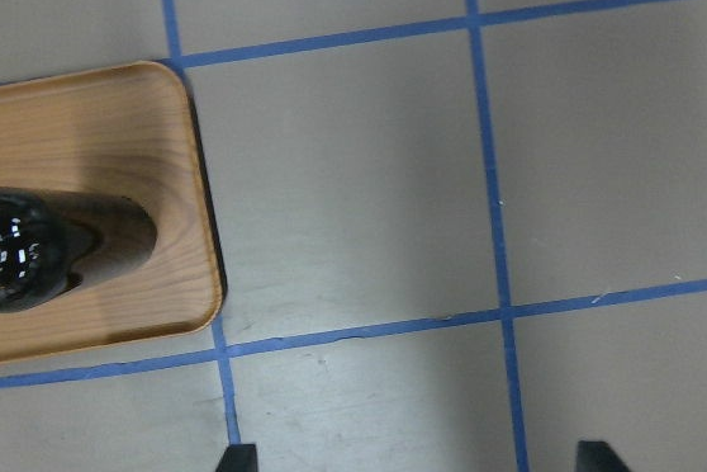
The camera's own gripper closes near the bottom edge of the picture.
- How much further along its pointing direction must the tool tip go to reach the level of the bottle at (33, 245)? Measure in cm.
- 16.2 cm
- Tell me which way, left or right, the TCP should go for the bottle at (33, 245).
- left
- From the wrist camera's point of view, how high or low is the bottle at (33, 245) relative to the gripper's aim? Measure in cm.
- 4.4 cm up
